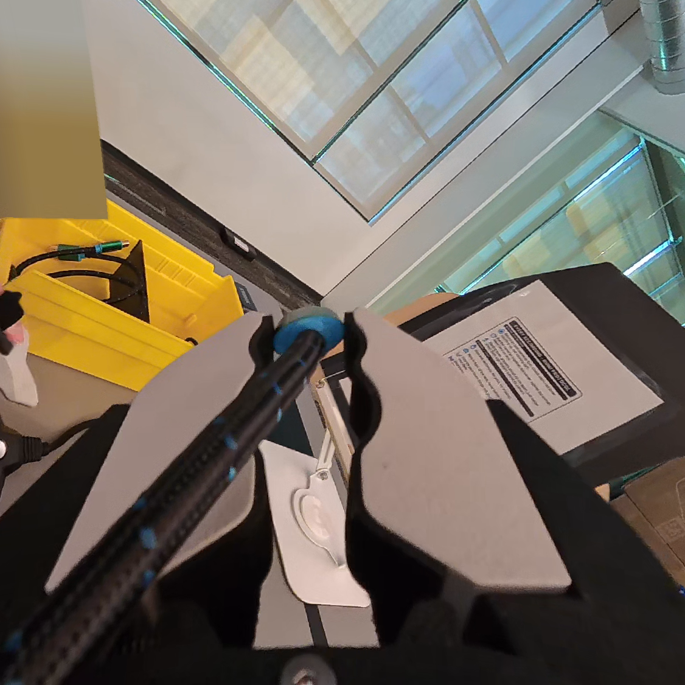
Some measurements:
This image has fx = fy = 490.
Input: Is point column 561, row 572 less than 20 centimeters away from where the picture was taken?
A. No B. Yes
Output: B
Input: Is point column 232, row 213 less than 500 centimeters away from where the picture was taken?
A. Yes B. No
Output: A
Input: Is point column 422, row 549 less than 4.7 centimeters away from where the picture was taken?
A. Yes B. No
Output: B
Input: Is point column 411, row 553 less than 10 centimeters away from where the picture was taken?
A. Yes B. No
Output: A
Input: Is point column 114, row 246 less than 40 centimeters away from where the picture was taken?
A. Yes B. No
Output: B
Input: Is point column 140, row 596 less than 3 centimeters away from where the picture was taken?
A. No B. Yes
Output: A
